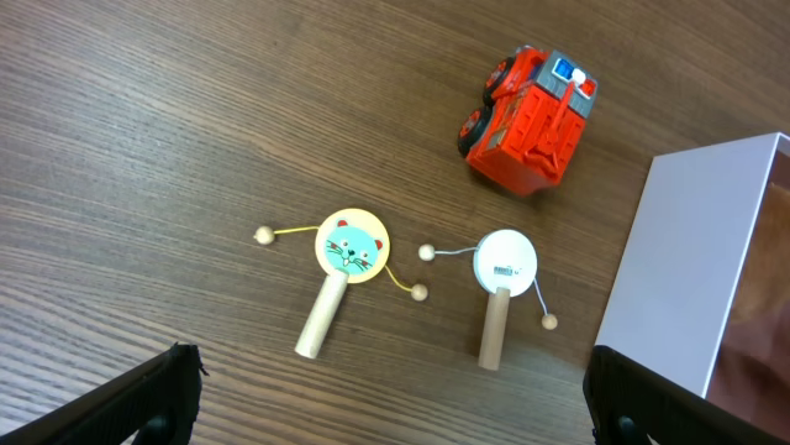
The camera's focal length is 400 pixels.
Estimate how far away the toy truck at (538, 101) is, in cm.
23.9
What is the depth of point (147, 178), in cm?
24.8
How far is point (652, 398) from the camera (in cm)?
7.1
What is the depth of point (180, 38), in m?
0.255
